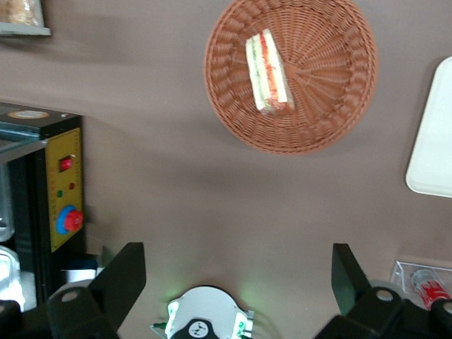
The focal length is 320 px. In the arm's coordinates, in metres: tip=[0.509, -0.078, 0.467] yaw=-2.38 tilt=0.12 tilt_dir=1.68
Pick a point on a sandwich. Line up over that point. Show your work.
Sandwich: at (268, 71)
Going straight down, the gripper lands at: (273, 112)
Offset right in the picture ~ -0.005 m
Offset up in the picture ~ 0.078 m
Picture right, in the arm's axes = (cos(yaw), sin(yaw)) = (cos(-2.38), sin(-2.38)) = (-0.724, -0.690)
Picture up, in the arm's axes = (-sin(yaw), cos(yaw)) = (0.690, -0.724)
Move = offset right * picture right + offset up * picture up = -0.005 * (-0.724, -0.690) + 0.078 * (0.690, -0.724) = (0.057, -0.053) m
New position = tip + move = (0.509, -0.078) + (0.057, -0.053) = (0.566, -0.131) m
Distance to move = sqrt(0.057**2 + (-0.053)**2) = 0.078 m
Lined up before the move (within 0.02 m)? 0.078 >= 0.02, so no
